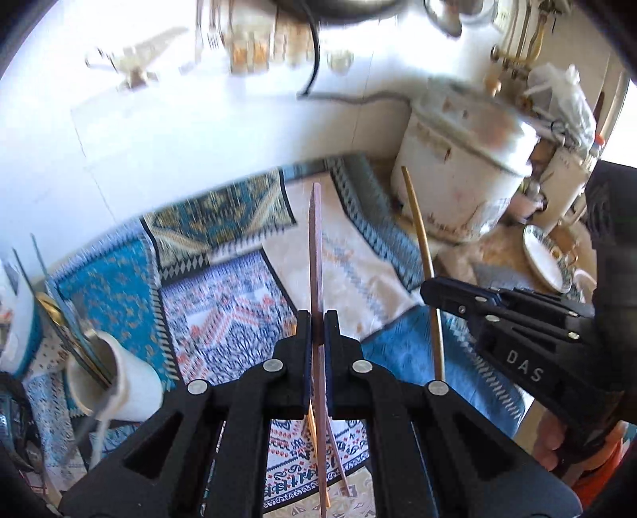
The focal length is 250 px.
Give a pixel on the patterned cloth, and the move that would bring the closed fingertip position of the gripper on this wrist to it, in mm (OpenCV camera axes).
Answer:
[223, 303], offset (-128, 28, 176)

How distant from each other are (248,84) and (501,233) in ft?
1.948

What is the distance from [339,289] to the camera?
1.128ft

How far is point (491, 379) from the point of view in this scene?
0.260 meters

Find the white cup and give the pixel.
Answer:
[120, 387]

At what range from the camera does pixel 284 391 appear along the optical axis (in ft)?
0.235

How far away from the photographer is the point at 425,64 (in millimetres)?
338

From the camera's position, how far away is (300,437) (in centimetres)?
21.7

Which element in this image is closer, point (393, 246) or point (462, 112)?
point (462, 112)

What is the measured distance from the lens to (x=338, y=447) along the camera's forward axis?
0.213m

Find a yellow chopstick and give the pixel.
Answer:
[310,422]

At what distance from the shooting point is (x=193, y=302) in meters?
0.300

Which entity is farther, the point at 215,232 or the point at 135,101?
the point at 215,232

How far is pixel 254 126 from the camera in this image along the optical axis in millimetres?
314

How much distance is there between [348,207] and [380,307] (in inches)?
7.78

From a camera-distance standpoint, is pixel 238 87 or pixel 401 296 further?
pixel 401 296

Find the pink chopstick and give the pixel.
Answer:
(315, 247)

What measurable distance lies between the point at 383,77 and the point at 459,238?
323 millimetres

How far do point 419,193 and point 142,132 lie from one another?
1.444 feet

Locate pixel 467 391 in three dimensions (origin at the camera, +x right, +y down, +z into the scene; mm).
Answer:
(210, 191, 260)

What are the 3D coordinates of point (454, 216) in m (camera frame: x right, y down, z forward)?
(0.232, -0.068, 0.369)
